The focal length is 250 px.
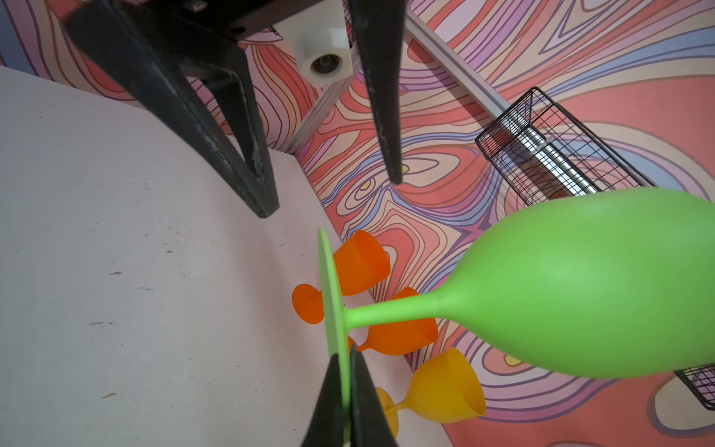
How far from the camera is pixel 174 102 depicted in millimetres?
79

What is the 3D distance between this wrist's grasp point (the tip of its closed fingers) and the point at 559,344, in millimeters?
86

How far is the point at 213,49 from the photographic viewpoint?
0.103 m

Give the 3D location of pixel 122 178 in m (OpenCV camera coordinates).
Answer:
(-0.326, -0.062, 0.371)

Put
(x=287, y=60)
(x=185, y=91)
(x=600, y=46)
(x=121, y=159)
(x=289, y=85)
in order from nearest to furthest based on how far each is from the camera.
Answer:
(x=185, y=91)
(x=121, y=159)
(x=600, y=46)
(x=287, y=60)
(x=289, y=85)

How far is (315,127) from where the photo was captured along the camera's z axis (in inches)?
31.19

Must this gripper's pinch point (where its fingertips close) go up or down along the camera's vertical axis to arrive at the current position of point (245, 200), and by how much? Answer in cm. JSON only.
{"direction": "up", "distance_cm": 6.0}

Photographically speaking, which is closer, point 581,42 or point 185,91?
point 185,91

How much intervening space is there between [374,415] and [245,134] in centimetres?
11.3

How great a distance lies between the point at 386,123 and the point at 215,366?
13.60 inches

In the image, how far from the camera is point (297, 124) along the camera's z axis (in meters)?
0.784

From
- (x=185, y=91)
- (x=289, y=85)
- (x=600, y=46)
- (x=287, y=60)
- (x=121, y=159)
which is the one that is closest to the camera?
(x=185, y=91)

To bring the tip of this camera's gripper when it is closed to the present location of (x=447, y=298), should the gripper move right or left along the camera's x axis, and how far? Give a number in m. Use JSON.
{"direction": "right", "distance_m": 0.047}

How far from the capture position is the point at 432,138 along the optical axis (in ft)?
1.967

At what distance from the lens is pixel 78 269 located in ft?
0.904

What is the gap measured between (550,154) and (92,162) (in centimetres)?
72.4

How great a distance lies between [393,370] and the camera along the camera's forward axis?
1.713 ft

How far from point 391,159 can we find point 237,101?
7.8cm

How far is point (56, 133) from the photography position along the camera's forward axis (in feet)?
1.131

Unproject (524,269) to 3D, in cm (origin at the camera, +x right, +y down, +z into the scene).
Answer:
(7.3, 1.7, 10.0)

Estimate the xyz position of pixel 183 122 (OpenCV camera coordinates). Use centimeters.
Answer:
(-5.3, -3.1, 8.3)

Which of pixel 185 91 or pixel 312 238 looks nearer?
pixel 185 91

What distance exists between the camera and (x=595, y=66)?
0.444 metres

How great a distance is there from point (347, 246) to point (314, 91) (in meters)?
0.523

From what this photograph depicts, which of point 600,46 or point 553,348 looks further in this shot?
point 600,46

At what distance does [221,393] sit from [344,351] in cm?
29.9

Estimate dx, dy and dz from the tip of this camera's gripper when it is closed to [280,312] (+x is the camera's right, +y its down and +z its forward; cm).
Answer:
(-10.2, 8.9, 32.4)
